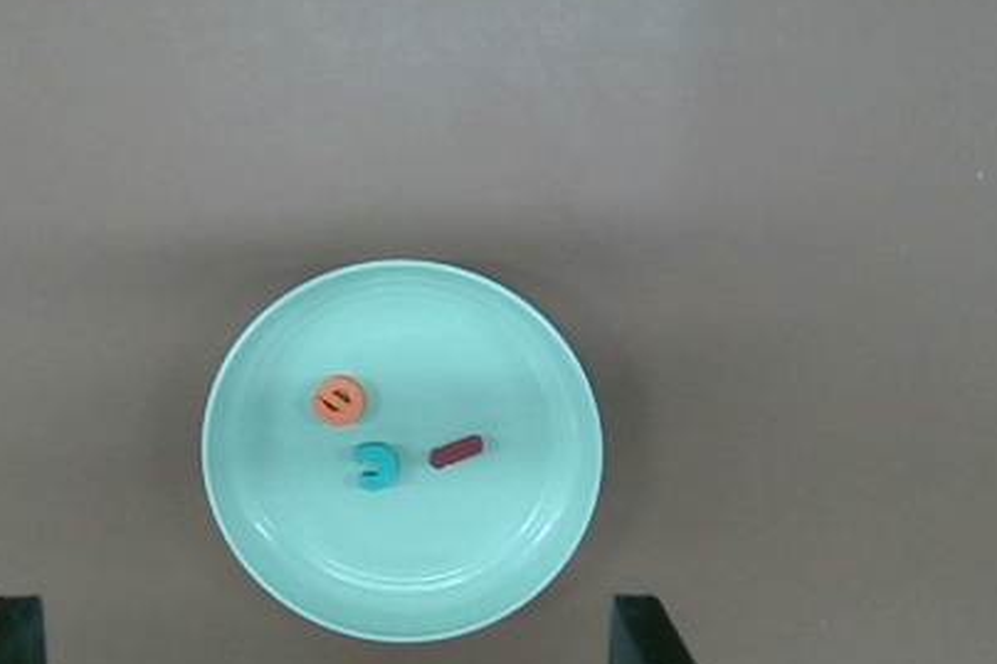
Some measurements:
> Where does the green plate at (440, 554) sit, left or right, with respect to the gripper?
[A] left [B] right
[B]
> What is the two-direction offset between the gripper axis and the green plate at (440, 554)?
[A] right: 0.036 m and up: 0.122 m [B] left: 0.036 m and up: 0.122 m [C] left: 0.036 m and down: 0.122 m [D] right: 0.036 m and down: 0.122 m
[D]
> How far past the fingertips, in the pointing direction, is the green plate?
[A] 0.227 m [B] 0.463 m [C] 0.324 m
[C]
